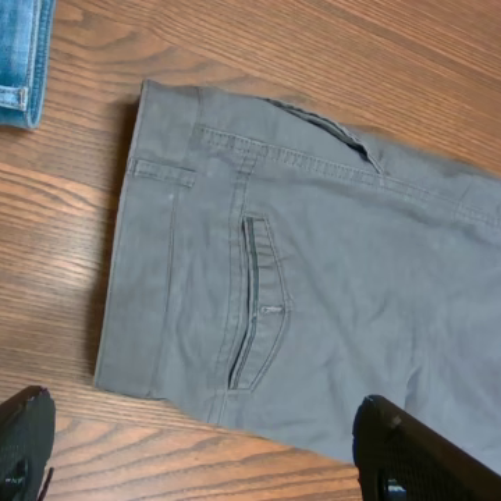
Operator: How much approach distance remains between the fingertips and the slit back pocket at pixel [266, 308]?
Robot: 0.219 metres
Operator: Looking at the image, is the grey cloth at pixel [340, 270] situated on the gripper's left or right?
Robot: Right
Operator: does the gripper need to shift right to line up with the slit back pocket at pixel [266, 308]
Robot: Yes
Operator: What advance is still needed to bring the fingertips level with the grey cloth at pixel [340, 270]?
Robot: 0.259 metres
